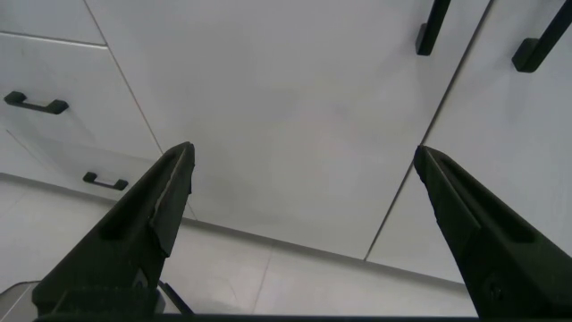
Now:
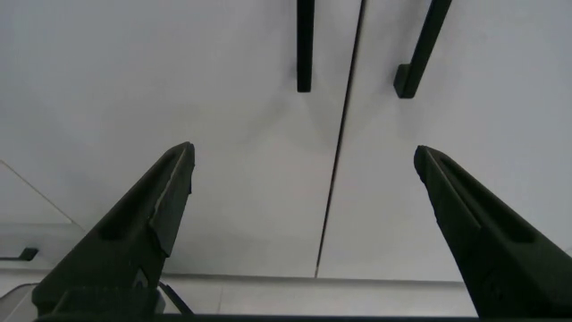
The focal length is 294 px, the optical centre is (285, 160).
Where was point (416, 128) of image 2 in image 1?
[520, 108]
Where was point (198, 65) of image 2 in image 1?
[332, 19]
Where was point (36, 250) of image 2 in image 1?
[126, 184]
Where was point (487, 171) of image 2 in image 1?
out of view
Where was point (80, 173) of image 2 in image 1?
[191, 113]
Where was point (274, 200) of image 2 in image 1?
[354, 167]
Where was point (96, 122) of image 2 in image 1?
[223, 64]
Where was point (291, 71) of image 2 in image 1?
[414, 34]
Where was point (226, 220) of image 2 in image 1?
[301, 181]
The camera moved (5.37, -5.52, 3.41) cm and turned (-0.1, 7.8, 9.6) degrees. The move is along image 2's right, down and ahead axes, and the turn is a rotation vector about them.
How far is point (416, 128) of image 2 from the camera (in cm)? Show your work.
In image 1: (520, 108)
Lens distortion: small
Without the rotation = (520, 108) rotated by (0.1, -7.8, -9.6) degrees = (450, 80)
Parallax in y = 80 - 128 = -48 px
Pixels from centre = 80 - 160 = -80 px
Depth = (focal length * move down - pixels from centre * move ahead) / parallax = (294 * (-5.52) - (-80) * 3.41) / (-48) = (-1622.88 - (-272.8)) / (-48) = -1350.08 / (-48) = 28.1 cm
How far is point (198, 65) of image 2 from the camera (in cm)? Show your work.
In image 1: (332, 19)
Lens distortion: small
Without the rotation = (332, 19) rotated by (0.1, -7.8, -9.6) degrees = (268, 17)
Parallax in x = 268 - 198 = 70 px
Pixels from centre = 268 - 285 = -17 px
Depth = (focal length * move right - pixels from centre * move ahead) / parallax = (294 * 5.37 - (-17) * 3.41) / 70 = (1578.78 - (-57.97)) / 70 = 1636.75 / 70 = 23.4 cm
